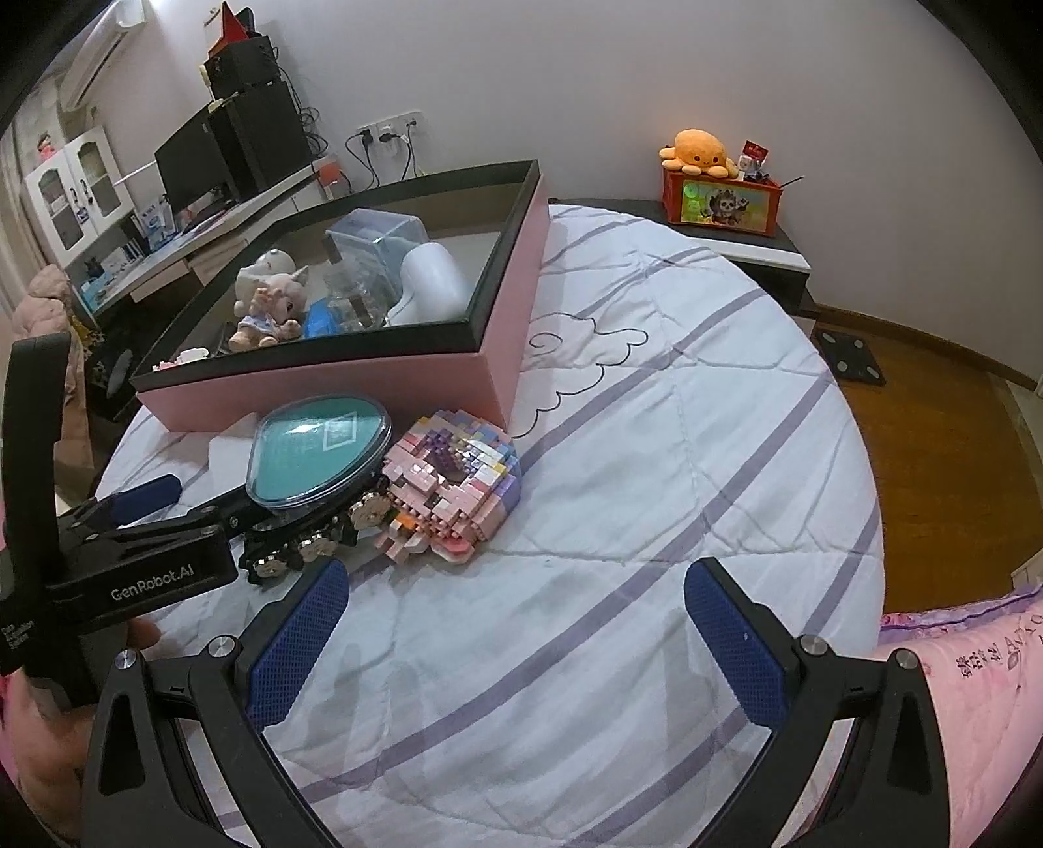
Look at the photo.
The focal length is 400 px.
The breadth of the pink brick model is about 0.048 m.
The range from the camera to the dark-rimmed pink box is 0.303 m.
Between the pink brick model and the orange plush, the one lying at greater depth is the orange plush.
